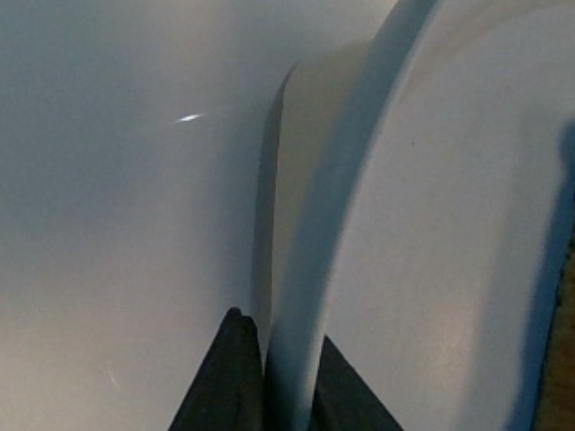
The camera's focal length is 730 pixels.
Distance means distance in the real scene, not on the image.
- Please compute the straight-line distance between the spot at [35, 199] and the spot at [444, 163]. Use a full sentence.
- Measured point to point, the spot at [35, 199] and the spot at [444, 163] are 0.279 m apart.
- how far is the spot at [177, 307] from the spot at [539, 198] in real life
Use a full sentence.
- The estimated distance from the spot at [177, 307] to the spot at [539, 198] is 0.290 m.
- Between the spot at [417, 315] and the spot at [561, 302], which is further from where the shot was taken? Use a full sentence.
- Between the spot at [417, 315] and the spot at [561, 302], the one that lies farther from the camera is the spot at [561, 302].
